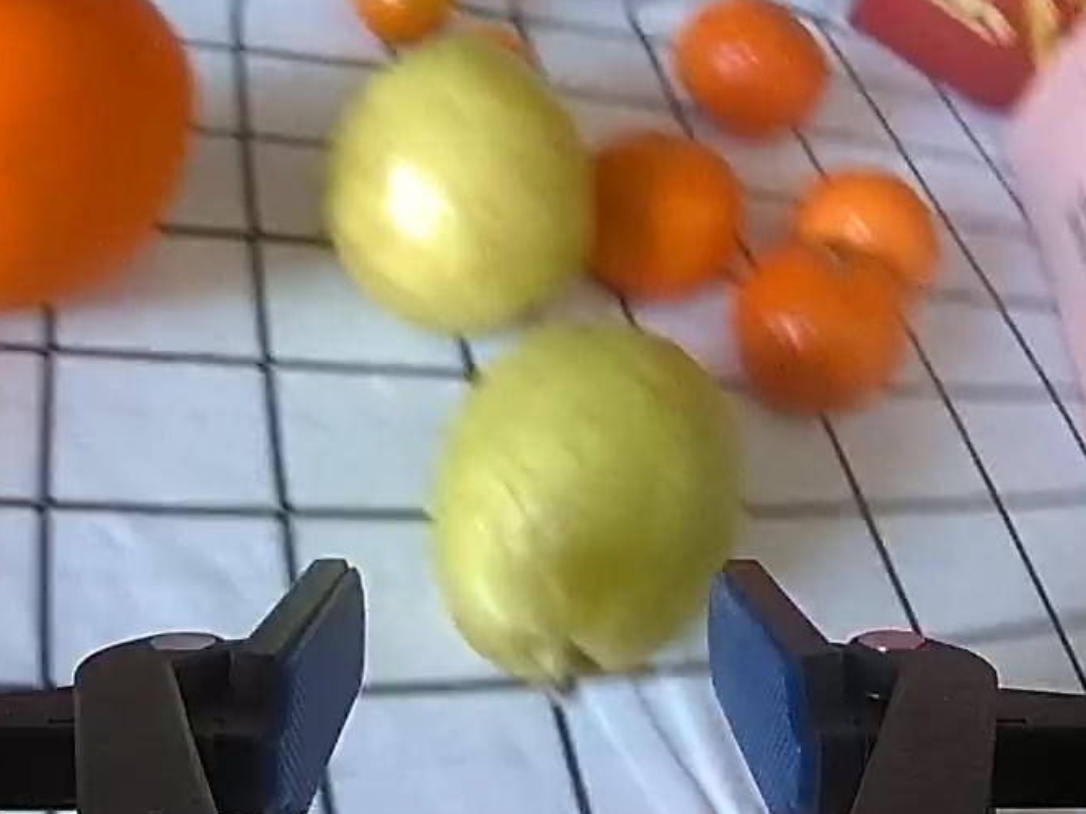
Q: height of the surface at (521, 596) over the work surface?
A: 3.4 centimetres
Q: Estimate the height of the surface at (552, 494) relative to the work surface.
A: 4.8 centimetres
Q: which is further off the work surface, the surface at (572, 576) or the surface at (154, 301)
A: the surface at (572, 576)
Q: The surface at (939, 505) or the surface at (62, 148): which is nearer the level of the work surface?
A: the surface at (939, 505)
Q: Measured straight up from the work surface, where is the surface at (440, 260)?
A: 3.2 centimetres
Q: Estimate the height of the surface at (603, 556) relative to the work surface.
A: 4.5 centimetres
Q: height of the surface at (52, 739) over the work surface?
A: 10.7 centimetres
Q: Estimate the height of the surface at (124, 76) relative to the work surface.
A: 5.4 centimetres
